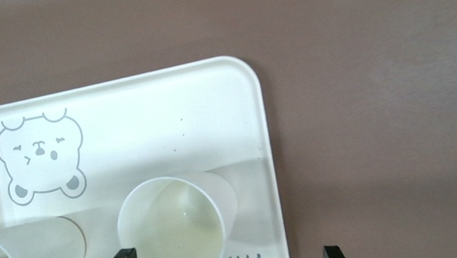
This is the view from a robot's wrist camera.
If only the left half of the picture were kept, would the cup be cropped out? no
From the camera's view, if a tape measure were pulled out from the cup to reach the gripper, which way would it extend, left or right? right
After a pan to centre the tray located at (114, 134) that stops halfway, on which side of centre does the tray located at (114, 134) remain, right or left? left
